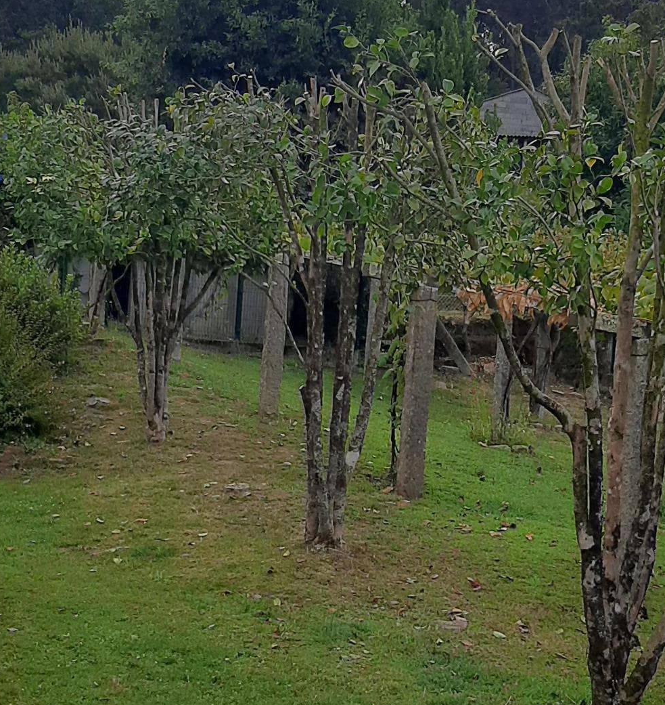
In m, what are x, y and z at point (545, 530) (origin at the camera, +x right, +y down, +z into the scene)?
(1.47, 1.22, 6.70)

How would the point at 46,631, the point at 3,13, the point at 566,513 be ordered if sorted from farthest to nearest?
the point at 3,13, the point at 566,513, the point at 46,631

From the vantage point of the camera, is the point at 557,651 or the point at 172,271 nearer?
the point at 557,651

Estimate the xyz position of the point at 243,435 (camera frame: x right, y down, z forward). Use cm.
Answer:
(-80, 75, 886)

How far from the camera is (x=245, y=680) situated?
4.05 metres

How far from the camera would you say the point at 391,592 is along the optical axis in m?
5.20

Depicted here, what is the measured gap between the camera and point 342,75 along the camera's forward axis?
67.8 ft

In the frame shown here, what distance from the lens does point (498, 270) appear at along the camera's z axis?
3.60m

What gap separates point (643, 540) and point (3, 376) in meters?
5.86

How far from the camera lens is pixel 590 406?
3738mm

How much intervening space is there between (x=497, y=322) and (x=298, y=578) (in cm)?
211

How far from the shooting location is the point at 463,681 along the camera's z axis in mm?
4146

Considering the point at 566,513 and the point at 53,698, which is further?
the point at 566,513

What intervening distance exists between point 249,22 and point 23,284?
12.3 m

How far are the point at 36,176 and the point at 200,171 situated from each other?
206 inches

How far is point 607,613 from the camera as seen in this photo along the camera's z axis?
3.76 metres

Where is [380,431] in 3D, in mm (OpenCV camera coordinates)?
(484, 798, 9857)

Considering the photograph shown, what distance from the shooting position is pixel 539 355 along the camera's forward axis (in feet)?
40.2

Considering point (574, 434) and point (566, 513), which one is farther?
point (566, 513)

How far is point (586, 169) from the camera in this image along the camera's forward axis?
3.79 meters

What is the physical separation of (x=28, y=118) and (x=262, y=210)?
262 inches

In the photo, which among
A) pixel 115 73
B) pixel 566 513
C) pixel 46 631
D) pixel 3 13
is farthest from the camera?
pixel 3 13

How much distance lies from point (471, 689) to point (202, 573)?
1.82 metres
